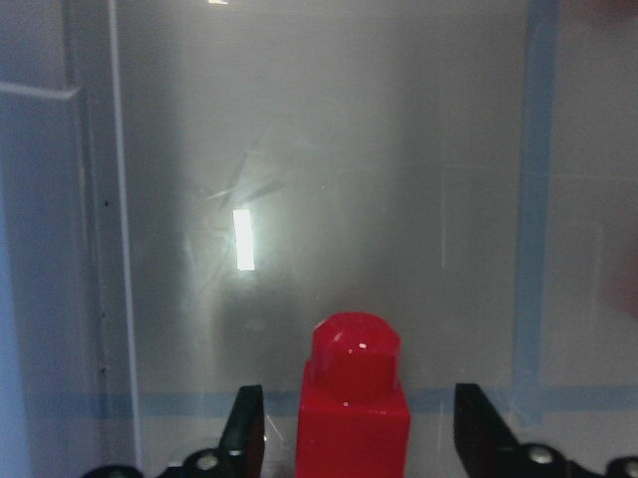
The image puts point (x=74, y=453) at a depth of 6.2 in.
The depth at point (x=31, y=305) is 5.3 in.
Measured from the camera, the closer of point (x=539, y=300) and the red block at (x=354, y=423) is the red block at (x=354, y=423).
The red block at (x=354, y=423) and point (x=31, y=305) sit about 4.0 in from each other.
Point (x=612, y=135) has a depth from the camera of 6.0 in.
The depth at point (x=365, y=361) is 5.2 in.
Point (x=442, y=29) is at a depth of 5.7 in.
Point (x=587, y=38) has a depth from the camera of 5.7 in.
